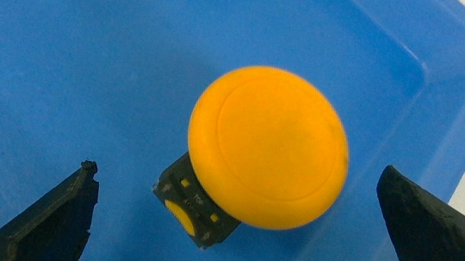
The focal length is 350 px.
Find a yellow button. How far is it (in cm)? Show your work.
Position in the image: (269, 146)
Opposite edges: (208, 87), (328, 207)
Apparent size = √((328 - 208)² + (207 - 87)²) = 170 px
Real size ≈ 3.8 cm
Distance = focal length · real size / apparent size = 350 · 3.8 / 170 = 7.8 cm
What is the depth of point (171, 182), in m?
0.10
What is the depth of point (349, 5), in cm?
21.2
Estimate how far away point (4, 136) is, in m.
0.14
